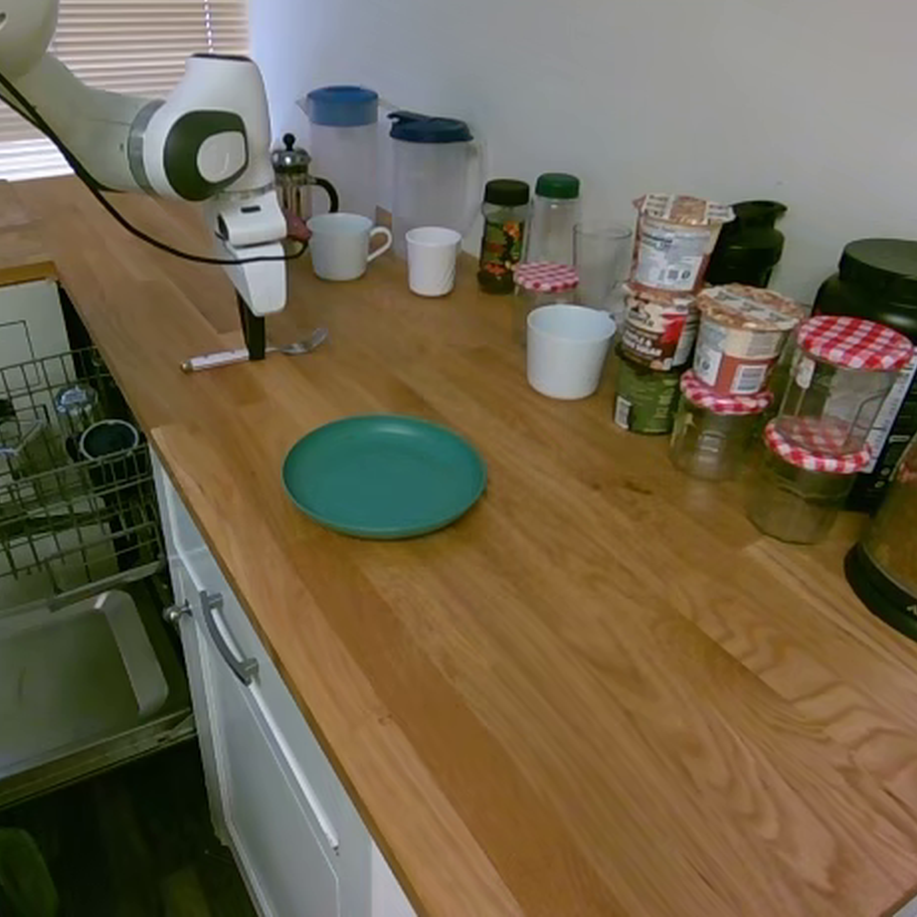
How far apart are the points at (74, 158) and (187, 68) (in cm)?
14.6
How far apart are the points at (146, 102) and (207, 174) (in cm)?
9.3
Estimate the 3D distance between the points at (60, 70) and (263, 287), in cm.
27.6
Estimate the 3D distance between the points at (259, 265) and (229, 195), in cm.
8.3
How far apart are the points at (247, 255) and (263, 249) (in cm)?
1.9
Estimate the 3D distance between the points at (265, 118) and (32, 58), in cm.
27.7
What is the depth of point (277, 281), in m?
0.834
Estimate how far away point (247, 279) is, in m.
0.823
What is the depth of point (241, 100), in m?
0.775
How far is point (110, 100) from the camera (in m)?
0.764
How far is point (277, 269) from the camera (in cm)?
82.9
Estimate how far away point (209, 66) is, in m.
0.755
